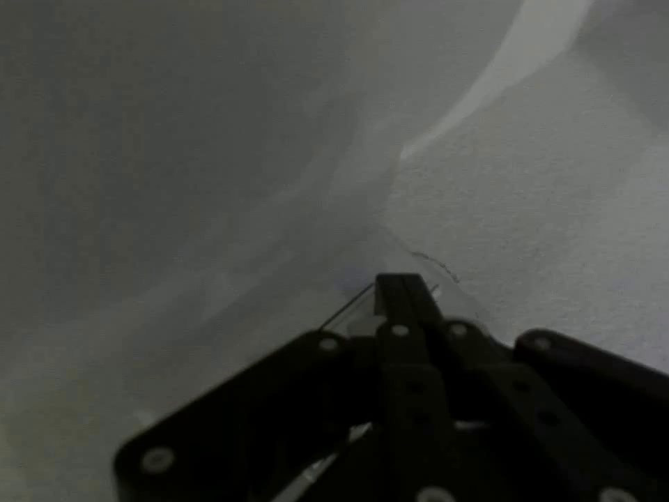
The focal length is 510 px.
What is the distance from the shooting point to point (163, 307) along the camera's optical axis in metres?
0.166

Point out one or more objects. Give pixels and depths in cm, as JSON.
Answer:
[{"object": "plate", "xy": [362, 309], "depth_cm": 18.0}]

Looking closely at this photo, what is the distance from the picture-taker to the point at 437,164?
24.4 cm

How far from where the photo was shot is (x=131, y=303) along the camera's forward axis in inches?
5.95

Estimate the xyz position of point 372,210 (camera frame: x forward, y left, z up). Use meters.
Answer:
(0.219, -0.016, 0.017)

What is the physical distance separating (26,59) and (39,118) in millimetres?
12

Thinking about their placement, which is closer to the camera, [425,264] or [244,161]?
[244,161]

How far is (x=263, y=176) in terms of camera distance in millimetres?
163

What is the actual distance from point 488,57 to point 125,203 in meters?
0.184

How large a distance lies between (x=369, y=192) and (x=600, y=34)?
0.232 m

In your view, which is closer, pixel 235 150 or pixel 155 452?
pixel 155 452

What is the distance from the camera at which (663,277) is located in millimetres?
229

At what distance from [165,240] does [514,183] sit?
17.0cm

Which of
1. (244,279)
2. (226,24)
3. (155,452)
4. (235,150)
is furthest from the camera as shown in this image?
(244,279)

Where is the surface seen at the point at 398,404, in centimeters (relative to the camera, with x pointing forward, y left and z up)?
(9.3, -1.2, -2.8)

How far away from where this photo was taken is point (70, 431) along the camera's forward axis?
0.143 meters

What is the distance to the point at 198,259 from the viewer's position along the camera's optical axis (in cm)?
16.5

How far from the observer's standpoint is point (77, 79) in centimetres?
9.3
